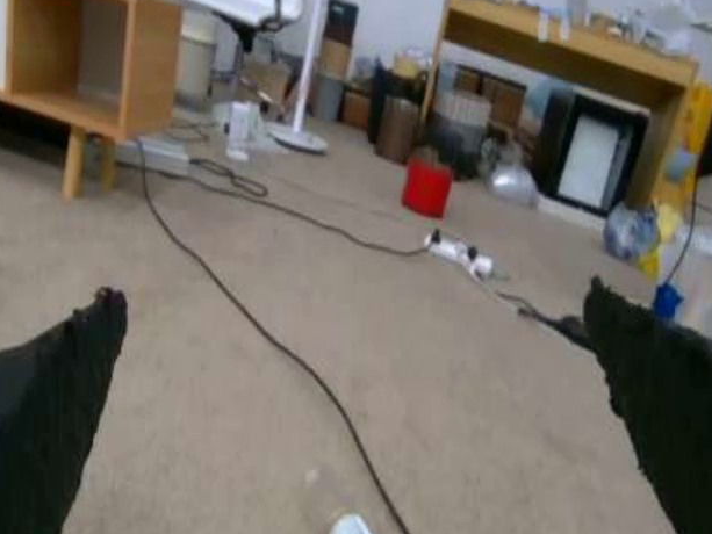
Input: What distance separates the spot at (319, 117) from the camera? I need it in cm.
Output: about 372.4 cm
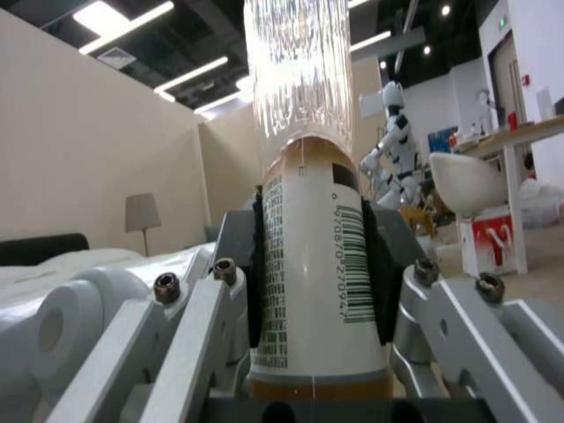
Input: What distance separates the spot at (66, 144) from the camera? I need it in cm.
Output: about 223.5 cm
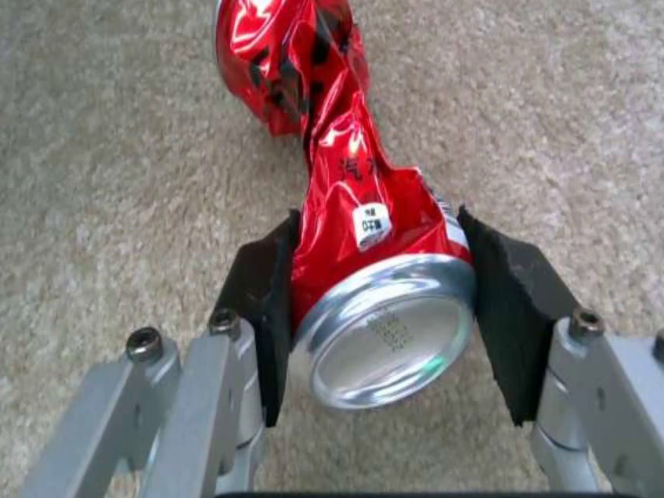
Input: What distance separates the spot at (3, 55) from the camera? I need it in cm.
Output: about 21.3 cm
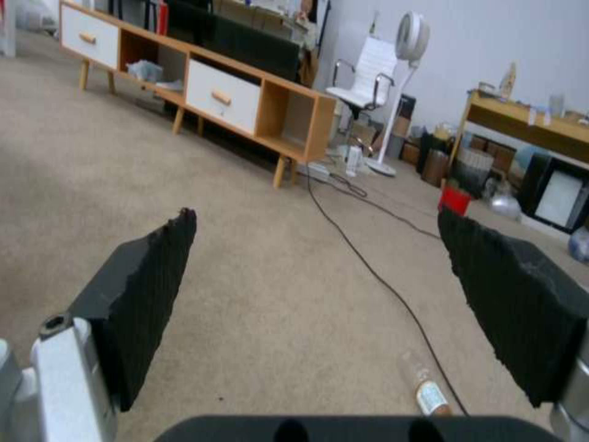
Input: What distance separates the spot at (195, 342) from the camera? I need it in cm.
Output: about 58.2 cm
